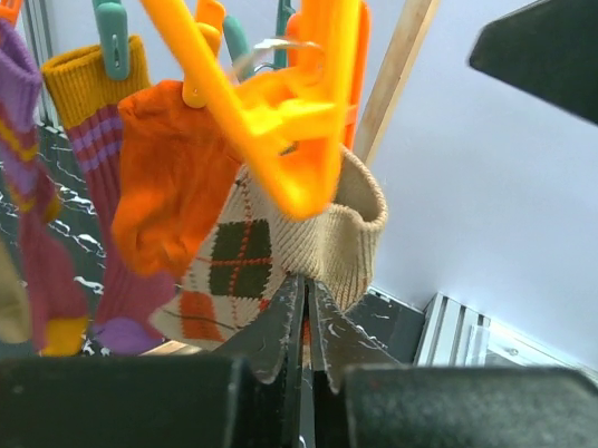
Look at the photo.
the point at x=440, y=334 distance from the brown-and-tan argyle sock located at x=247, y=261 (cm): 51.7
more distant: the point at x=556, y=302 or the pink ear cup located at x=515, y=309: Not visible
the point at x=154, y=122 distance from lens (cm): 27.5
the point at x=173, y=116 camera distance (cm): 27.2
